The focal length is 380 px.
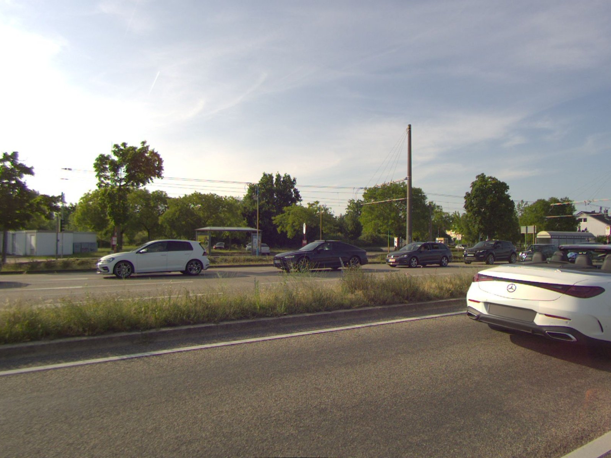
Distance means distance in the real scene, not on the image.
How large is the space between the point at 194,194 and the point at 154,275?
3113cm

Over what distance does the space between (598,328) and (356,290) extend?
13.0ft

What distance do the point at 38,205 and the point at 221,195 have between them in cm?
2648

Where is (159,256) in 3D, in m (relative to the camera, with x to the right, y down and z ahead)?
(-5.71, 1.02, 14.56)

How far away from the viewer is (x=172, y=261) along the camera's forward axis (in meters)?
14.8

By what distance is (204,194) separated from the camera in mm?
45796

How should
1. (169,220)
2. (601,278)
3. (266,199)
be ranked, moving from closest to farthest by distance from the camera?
(601,278) < (169,220) < (266,199)

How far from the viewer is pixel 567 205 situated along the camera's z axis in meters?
62.3

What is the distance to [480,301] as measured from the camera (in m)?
4.16

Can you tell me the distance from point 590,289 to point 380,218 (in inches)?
1834

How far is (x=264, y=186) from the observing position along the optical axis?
7902cm

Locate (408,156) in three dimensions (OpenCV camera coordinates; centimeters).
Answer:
(935, -632, 3421)

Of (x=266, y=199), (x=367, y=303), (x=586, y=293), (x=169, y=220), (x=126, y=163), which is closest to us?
(x=586, y=293)

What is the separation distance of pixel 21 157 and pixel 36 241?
2474cm

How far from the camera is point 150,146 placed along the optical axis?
20258 millimetres

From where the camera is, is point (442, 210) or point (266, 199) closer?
point (442, 210)

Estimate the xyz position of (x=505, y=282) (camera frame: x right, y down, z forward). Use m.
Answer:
(2.22, 0.58, 4.22)

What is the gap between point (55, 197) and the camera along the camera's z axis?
74.9 ft

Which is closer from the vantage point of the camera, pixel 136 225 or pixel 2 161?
pixel 2 161

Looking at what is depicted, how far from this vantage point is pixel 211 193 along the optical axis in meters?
46.3

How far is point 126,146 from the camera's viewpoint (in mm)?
19185

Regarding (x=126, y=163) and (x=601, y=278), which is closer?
(x=601, y=278)

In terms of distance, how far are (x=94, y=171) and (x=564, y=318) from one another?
2136 centimetres
